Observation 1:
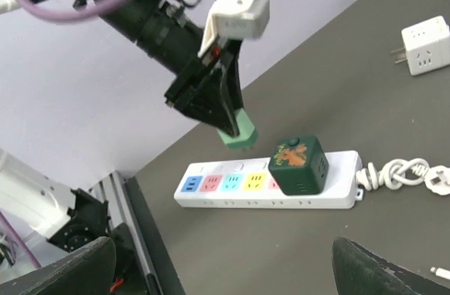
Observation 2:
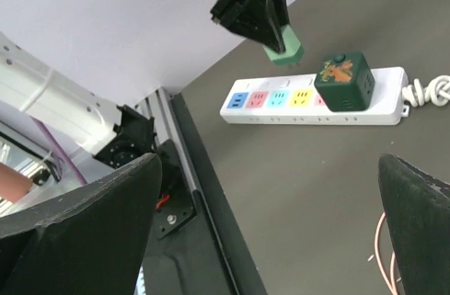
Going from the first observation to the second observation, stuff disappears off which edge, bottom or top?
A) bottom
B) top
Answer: B
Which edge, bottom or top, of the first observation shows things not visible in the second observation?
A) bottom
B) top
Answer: B
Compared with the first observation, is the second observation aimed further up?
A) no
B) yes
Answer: A
